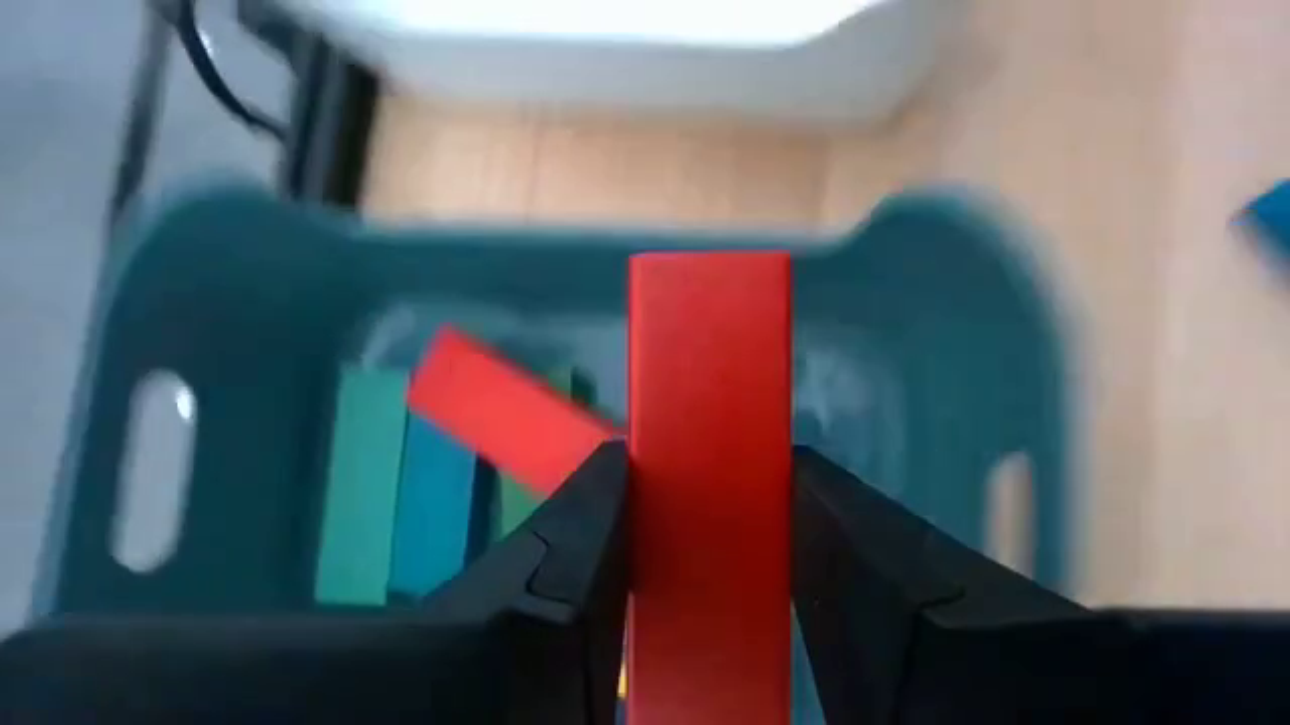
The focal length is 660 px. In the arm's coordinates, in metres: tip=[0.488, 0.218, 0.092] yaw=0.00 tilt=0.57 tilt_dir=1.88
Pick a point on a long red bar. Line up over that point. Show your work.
Long red bar: pixel (706, 425)
Going straight down, the gripper lands at: (710, 483)
Gap right in the image ≈ 0.001 m
Gap up in the image ≈ 0.007 m
Image right, in the arm's axes = (cos(yaw), sin(yaw)) = (cos(0.00), sin(0.00)) = (1.000, 0.000)
Image up, in the arm's axes = (-sin(yaw), cos(yaw)) = (0.000, 1.000)
Move = gap right × image right + gap up × image up = 0.001 × (1.000, 0.000) + 0.007 × (0.000, 1.000) = (0.001, 0.007) m
New position = tip + move = (0.488, 0.218) + (0.001, 0.007) = (0.489, 0.225) m
Length of the move = √(0.001² + 0.007²) = 0.007 m
Lined up already (within 0.02 m)? 0.007 < 0.02, so yes
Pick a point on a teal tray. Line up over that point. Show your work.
Teal tray: pixel (224, 284)
Going straight down, the gripper lands at: (710, 483)
Gap right in the image ≈ -0.126 m
Gap up in the image ≈ 0.051 m
Image right, in the arm's axes = (cos(yaw), sin(yaw)) = (cos(0.00), sin(0.00)) = (1.000, 0.000)
Image up, in the arm's axes = (-sin(yaw), cos(yaw)) = (0.000, 1.000)
Move = gap right × image right + gap up × image up = -0.126 × (1.000, 0.000) + 0.051 × (0.000, 1.000) = (-0.126, 0.051) m
New position = tip + move = (0.488, 0.218) + (-0.126, 0.051) = (0.362, 0.269) m
Length of the move = √((-0.126)² + 0.051²) = 0.136 m
Lined up already (within 0.02 m)? 0.136 ≥ 0.02, so no
